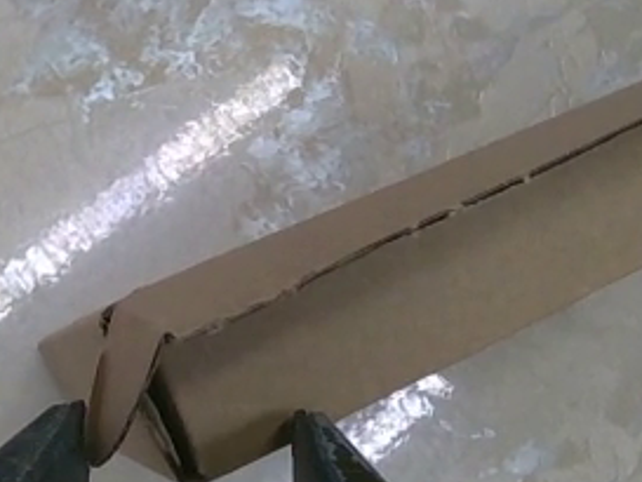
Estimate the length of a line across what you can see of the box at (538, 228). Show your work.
Physical span ~ 3.8 cm
Opposite edges: (501, 140), (571, 304)
Span in pixels = sqrt((571 - 501)**2 + (304 - 140)**2) = 178 px
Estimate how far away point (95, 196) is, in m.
0.282
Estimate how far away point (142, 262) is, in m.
0.282
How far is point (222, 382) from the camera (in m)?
0.153
